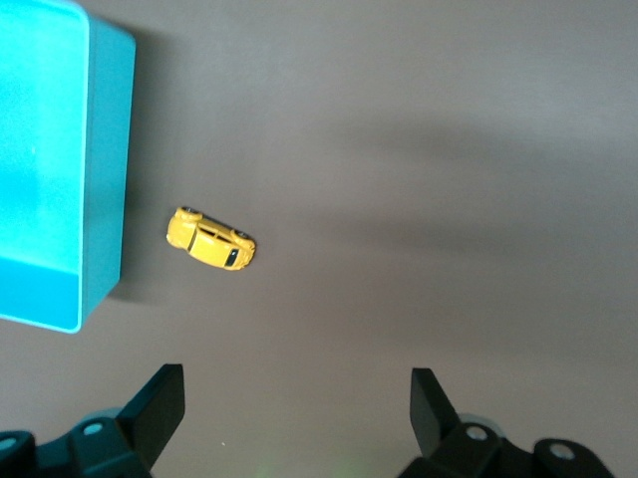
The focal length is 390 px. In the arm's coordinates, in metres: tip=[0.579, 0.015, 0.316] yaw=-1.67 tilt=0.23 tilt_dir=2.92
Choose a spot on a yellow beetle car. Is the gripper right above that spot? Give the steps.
Yellow beetle car: pixel (211, 241)
Where the gripper would land: (320, 213)
Error right in the image ~ -0.128 m
Error up in the image ~ -0.027 m
Image right, in the arm's axes = (cos(yaw), sin(yaw)) = (cos(-1.67), sin(-1.67)) = (-0.099, -0.995)
Image up, in the arm's axes = (-sin(yaw), cos(yaw)) = (0.995, -0.099)
Move = error right * image right + error up * image up = -0.128 * (-0.099, -0.995) + (-0.027) * (0.995, -0.099) = (-0.014, 0.130) m
New position = tip + move = (0.579, 0.015) + (-0.014, 0.130) = (0.565, 0.145) m
Length of the move = sqrt((-0.014)**2 + 0.130**2) = 0.131 m
Lined up (within 0.02 m)? 0.131 >= 0.02, so no
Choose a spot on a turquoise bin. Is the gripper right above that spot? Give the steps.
Turquoise bin: pixel (67, 62)
Where the gripper would land: (320, 213)
Error right in the image ~ -0.272 m
Error up in the image ~ 0.174 m
Image right, in the arm's axes = (cos(yaw), sin(yaw)) = (cos(-1.67), sin(-1.67)) = (-0.099, -0.995)
Image up, in the arm's axes = (-sin(yaw), cos(yaw)) = (0.995, -0.099)
Move = error right * image right + error up * image up = -0.272 * (-0.099, -0.995) + 0.174 * (0.995, -0.099) = (0.200, 0.253) m
New position = tip + move = (0.579, 0.015) + (0.200, 0.253) = (0.779, 0.268) m
Length of the move = sqrt(0.200**2 + 0.253**2) = 0.323 m
Lined up (within 0.02 m)? 0.323 >= 0.02, so no
